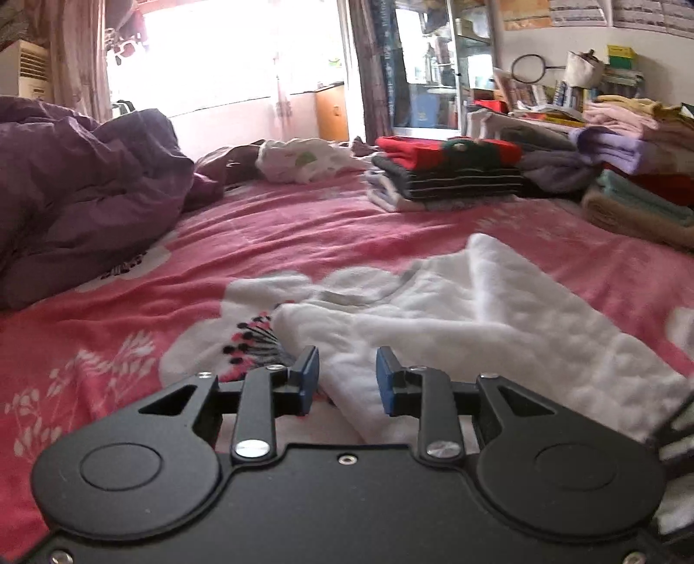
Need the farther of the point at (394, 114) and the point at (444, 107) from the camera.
The point at (394, 114)

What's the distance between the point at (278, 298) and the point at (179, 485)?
0.25 metres

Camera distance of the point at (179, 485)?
0.04 metres

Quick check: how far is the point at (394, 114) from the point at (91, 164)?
2.08 metres

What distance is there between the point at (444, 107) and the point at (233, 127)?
2.25 metres

